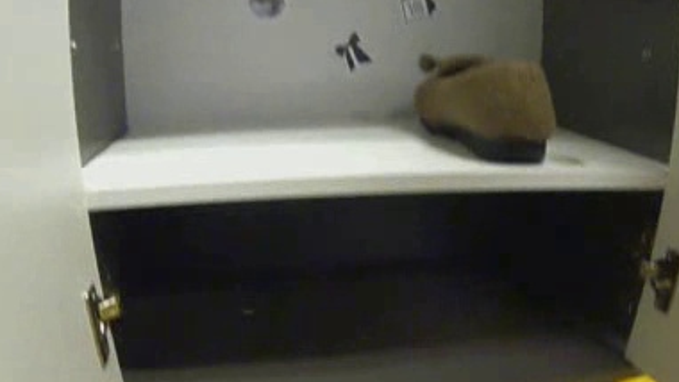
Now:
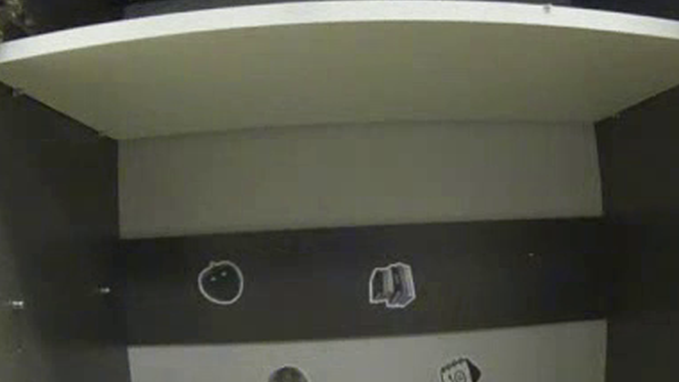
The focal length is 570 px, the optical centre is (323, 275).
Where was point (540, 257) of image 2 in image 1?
out of view
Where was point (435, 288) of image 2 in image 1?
out of view
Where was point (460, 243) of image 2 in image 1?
out of view
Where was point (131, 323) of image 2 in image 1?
out of view
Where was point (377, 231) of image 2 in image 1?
out of view
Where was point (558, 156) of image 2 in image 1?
out of view
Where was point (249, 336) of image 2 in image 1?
out of view
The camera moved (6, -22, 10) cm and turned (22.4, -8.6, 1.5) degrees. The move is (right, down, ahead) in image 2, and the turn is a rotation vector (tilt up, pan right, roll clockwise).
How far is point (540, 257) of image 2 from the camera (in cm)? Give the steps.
In image 1: out of view, so can't triangulate
Depth ~ 55.8 cm
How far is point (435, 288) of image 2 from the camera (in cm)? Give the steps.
In image 1: out of view, so can't triangulate
Depth ~ 56.0 cm
